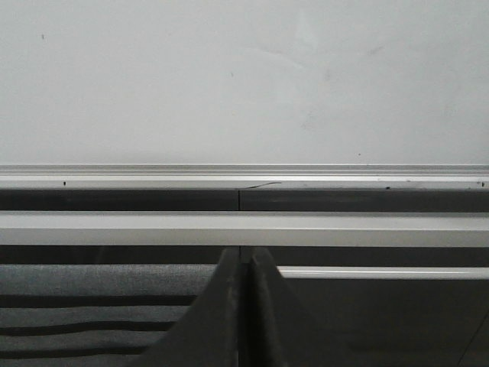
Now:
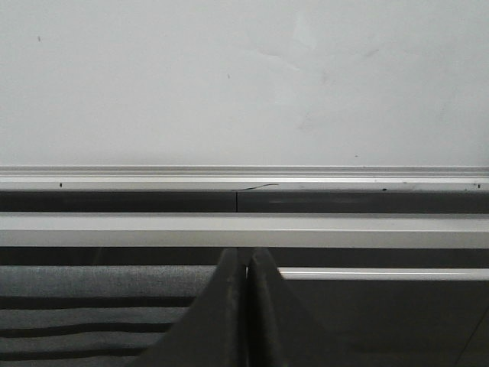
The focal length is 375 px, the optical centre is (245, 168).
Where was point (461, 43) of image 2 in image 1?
[465, 40]
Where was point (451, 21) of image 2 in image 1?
[456, 19]
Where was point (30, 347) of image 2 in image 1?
[33, 345]
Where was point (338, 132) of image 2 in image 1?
[341, 130]
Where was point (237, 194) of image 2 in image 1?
[239, 193]
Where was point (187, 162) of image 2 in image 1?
[190, 160]
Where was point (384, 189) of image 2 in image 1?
[388, 188]
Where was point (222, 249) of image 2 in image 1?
[223, 248]
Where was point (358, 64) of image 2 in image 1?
[362, 62]
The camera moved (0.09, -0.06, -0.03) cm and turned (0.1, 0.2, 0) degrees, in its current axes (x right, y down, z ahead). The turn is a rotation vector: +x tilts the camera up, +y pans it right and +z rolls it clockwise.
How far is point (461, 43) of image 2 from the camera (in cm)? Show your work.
Match in image 1: (465, 40)
Lens distortion: small
Corrected for the turn = (465, 40) rotated by (-0.1, -0.2, 0) degrees = (463, 41)
Shift in x = 463 - 461 = 2 px, too small to triangulate
Estimated depth ≈ 20.6 cm
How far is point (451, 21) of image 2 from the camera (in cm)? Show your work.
Match in image 1: (456, 19)
Lens distortion: small
Corrected for the turn = (456, 19) rotated by (-0.1, -0.2, 0) degrees = (454, 20)
Shift in x = 454 - 451 = 3 px, too small to triangulate
Estimated depth ≈ 20.0 cm
